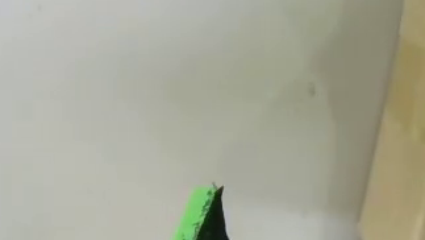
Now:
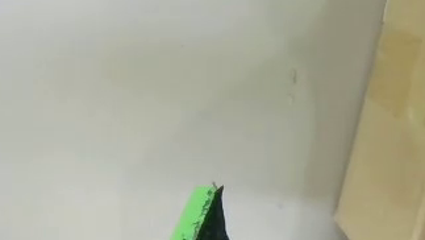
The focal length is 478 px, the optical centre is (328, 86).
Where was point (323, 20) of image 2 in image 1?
[338, 38]
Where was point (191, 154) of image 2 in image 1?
[215, 168]
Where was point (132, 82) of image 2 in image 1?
[157, 100]
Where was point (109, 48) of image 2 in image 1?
[136, 69]
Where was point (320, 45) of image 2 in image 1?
[337, 62]
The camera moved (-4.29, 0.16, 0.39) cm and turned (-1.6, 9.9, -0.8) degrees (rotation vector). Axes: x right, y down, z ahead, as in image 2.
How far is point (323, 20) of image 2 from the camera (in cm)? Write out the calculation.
Same point in image 1: (338, 38)
Lens distortion: small
With the camera's turn undone = (338, 38) rotated by (1.6, -9.9, 0.8) degrees = (256, 23)
Disparity in x = 256 − 323 = -67 px
Pixels from centre = 256 − 328 = -72 px
Depth = (focal length × move right − pixels from centre × move ahead) / disparity = (478 × (-4.29) − (-72) × 0.39) / (-67) = (-2050.62 − (-28.08)) / (-67) = -2022.54 / (-67) = 30.2 cm
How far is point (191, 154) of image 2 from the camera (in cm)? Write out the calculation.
Same point in image 1: (215, 168)
Lens distortion: too large to triangulate
Depth by eye ≈ 29.4 cm
